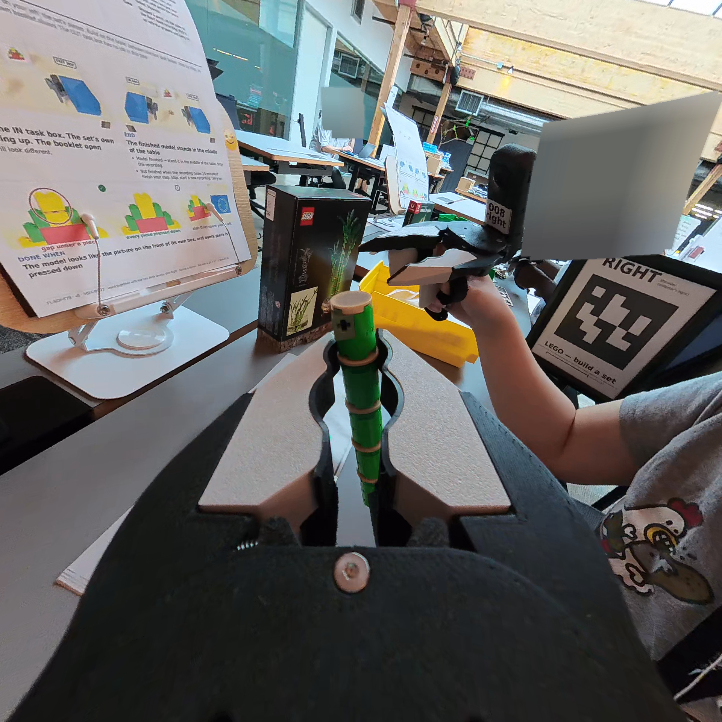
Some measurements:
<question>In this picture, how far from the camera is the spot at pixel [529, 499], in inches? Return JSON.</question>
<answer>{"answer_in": 2.5}</answer>
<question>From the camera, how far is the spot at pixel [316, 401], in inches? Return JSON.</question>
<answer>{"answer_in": 3.7}</answer>
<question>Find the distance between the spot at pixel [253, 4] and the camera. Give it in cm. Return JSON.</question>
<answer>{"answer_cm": 407.7}</answer>
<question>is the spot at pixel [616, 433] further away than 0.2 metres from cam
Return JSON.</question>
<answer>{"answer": true}</answer>
